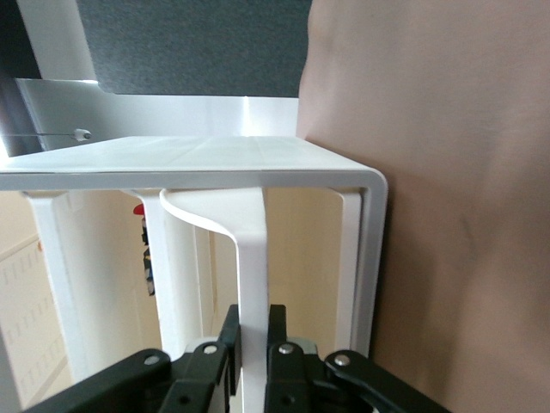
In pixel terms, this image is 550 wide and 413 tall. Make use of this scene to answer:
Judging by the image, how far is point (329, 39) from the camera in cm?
39.7

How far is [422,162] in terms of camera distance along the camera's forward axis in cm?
18.8

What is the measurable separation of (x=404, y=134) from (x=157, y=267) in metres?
0.184

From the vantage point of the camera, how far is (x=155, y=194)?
0.692 feet

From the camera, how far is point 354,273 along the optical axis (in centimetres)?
24.0

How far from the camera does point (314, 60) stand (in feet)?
1.603

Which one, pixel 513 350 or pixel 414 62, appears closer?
pixel 513 350

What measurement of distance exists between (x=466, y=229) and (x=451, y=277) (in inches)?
1.02

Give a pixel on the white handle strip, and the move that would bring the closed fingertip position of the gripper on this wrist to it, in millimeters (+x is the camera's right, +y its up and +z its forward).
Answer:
(249, 258), offset (-1, 43, -29)

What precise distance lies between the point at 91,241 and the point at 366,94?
0.247 meters

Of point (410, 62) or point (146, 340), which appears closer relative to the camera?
point (410, 62)

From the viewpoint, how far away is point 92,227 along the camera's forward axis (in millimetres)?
251

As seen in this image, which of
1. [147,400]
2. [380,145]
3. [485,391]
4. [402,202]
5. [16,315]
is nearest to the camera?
[147,400]

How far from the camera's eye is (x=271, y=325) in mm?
139

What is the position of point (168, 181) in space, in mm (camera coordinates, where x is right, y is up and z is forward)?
(-67, 18, 203)

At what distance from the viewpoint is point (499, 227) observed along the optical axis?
0.425 feet

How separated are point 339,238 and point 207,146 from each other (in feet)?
0.585

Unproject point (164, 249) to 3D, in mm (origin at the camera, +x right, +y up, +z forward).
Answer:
(-76, -27, 223)
